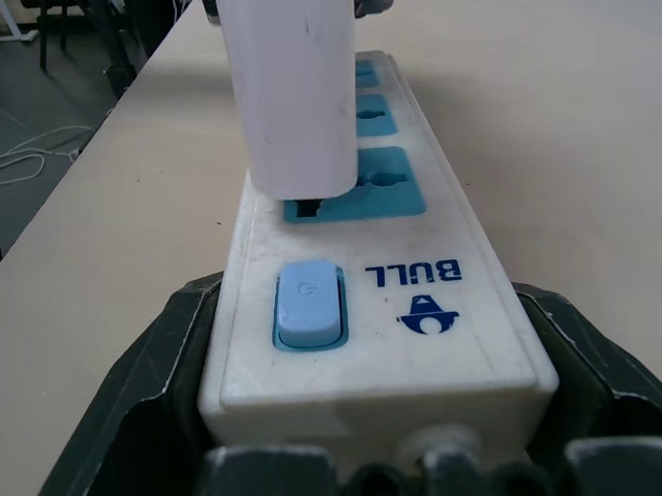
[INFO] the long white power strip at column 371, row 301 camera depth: 7 cm
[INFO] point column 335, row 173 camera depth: 8 cm
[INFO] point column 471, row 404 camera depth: 6 cm
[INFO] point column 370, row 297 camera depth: 7 cm
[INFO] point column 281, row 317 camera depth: 7 cm
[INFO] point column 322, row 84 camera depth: 7 cm
